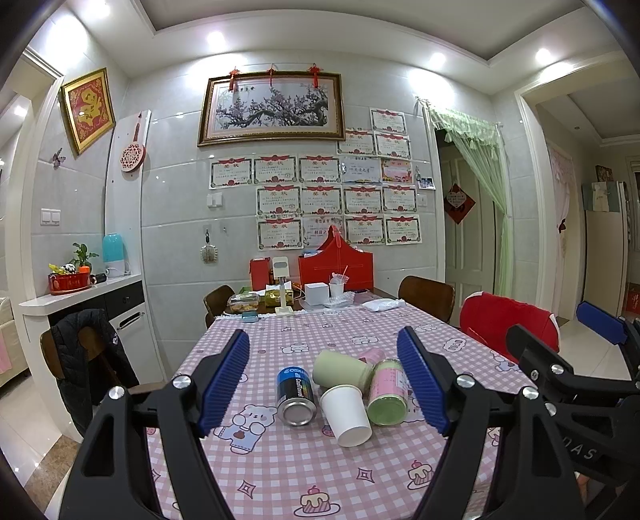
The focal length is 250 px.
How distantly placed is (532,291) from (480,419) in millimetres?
2452

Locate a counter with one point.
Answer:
[80,296]

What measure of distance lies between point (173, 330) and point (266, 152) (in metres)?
1.329

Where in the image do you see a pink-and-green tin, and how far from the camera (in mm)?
(388, 396), 336 mm

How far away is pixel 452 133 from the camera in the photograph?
157.7 cm

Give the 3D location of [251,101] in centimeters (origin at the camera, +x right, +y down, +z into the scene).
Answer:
(-47.2, -111.5, 133.8)

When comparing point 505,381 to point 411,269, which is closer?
point 505,381

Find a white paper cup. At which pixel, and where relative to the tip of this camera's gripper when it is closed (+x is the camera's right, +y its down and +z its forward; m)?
(347, 414), offset (0.038, 0.185, 0.188)

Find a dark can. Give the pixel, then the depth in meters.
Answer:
[296, 396], 0.354 meters

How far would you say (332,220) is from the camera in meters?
1.533

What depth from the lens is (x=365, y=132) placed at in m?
1.502

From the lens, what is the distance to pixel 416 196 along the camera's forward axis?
63.42 inches

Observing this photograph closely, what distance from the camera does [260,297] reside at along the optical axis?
117.7 cm

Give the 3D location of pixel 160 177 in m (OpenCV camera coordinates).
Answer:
(-1.075, -0.597, 1.303)

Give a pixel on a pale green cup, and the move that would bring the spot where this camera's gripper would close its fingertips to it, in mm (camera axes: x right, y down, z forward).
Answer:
(340, 370), offset (36, 163, 311)

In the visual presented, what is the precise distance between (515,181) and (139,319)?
10.588 ft

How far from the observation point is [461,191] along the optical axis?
2172 millimetres

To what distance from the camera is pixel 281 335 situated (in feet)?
2.555

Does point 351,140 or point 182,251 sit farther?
point 351,140

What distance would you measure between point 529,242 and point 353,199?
1.687 m

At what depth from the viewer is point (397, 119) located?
1.529 m
